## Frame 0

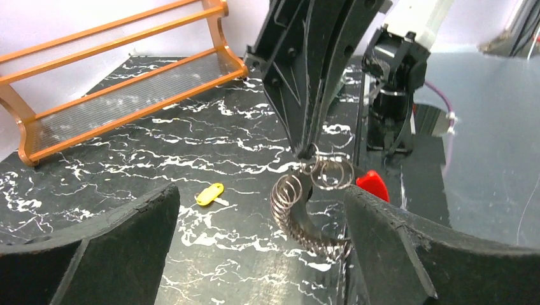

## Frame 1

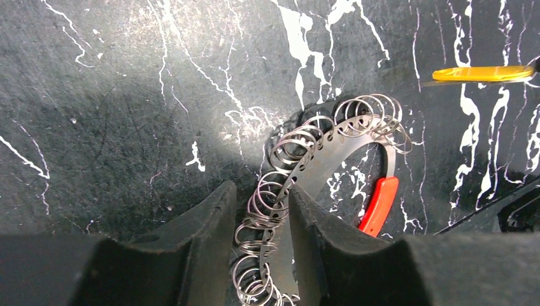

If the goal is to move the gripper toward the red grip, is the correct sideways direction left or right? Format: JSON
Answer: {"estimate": "right"}
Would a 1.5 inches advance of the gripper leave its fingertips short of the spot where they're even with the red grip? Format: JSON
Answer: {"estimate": false}
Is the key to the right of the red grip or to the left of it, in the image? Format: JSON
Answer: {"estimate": "right"}
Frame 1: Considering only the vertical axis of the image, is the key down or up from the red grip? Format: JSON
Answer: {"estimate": "up"}
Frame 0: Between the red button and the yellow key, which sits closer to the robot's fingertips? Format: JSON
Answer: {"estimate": "red button"}
